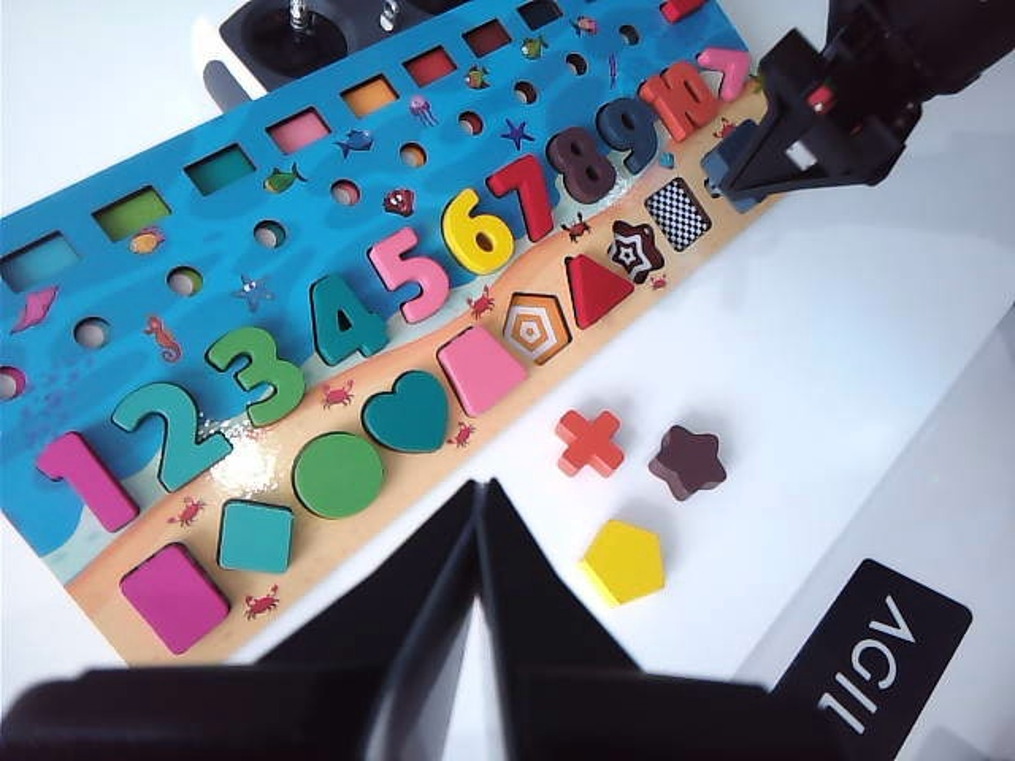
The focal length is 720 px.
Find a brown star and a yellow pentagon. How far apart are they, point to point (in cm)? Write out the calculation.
Brown star: pixel (685, 463), depth ≈ 32.5 cm
Yellow pentagon: pixel (622, 562), depth ≈ 30.0 cm
Difference in the image plane ≈ 5.0 cm
Depth difference = 32.5 - 30.0 = 2.5 cm
Straight-line distance = sqrt(difference in the image plane^2 + depth difference^2) = sqrt(5.0^2 + 2.5^2) = 5.6 cm
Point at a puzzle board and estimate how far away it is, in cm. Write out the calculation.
Location: (265, 237)
Opposite edges: (237, 109), (500, 428)
Size in the image = sqrt((500 - 237)^2 + (428 - 109)^2) = 413 px
True size ≈ 17.7 cm
Distance = focal length * true size / size in the image = 720 * 17.7 / 413 = 30.9 cm
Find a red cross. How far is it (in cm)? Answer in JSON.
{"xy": [590, 439], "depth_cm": 32.4}
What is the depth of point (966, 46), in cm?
23.6
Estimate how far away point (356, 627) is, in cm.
7.2
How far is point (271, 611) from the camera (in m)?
0.275
